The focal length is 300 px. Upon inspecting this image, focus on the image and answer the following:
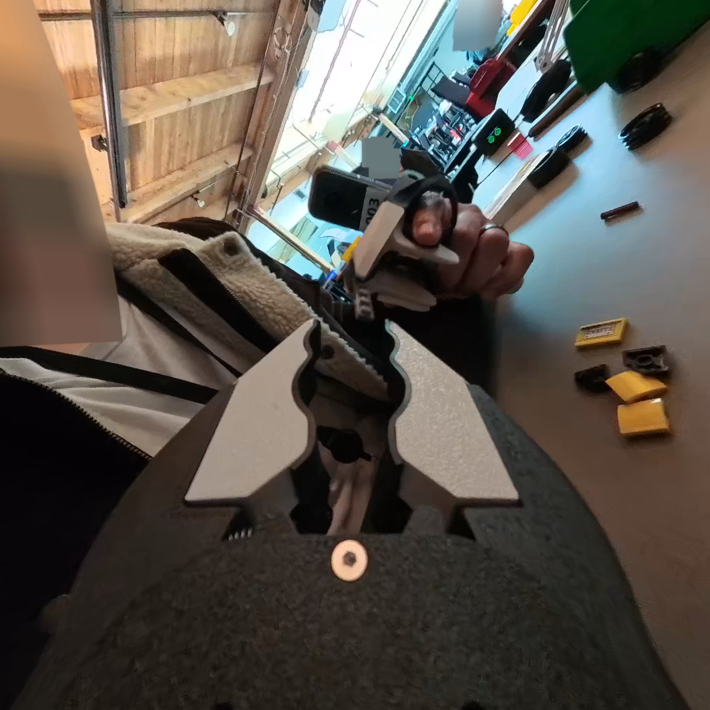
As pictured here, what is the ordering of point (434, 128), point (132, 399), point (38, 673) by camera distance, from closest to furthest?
point (38, 673), point (132, 399), point (434, 128)

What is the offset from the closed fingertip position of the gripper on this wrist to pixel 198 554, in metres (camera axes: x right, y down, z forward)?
(-0.027, 0.051, -0.099)

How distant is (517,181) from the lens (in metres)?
0.397

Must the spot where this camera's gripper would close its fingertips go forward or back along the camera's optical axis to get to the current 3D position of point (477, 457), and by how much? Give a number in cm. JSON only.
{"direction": "back", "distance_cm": 8.1}

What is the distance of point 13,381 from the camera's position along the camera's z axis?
0.176 meters

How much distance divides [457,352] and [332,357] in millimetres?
120

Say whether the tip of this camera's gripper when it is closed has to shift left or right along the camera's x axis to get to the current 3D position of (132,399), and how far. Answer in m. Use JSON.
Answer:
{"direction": "left", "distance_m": 0.167}

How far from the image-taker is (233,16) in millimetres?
3344

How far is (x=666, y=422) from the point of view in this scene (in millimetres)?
126

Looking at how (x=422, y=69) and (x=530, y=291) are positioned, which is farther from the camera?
(x=422, y=69)

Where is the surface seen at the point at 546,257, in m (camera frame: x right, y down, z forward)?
(0.180, -0.092, 0.281)

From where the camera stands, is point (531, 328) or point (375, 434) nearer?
point (531, 328)

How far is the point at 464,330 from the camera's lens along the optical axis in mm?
290

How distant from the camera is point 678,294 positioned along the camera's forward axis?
0.519 feet

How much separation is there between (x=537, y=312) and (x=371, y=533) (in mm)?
215

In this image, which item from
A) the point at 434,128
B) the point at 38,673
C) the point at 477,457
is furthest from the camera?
the point at 434,128

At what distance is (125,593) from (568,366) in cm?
22.4

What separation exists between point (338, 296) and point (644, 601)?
9.736 feet

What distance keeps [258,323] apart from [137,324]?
0.335 feet

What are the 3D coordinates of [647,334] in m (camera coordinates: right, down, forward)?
(0.156, -0.011, 0.159)

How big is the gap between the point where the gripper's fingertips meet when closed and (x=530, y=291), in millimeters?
200

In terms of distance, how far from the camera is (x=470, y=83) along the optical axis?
7.923 ft

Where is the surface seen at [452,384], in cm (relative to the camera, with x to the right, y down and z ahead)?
(3.1, 0.9, 9.4)

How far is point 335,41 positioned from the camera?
446.3cm

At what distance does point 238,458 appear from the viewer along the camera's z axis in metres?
0.071

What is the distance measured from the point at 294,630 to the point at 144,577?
2.9cm

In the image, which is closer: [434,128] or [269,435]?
[269,435]
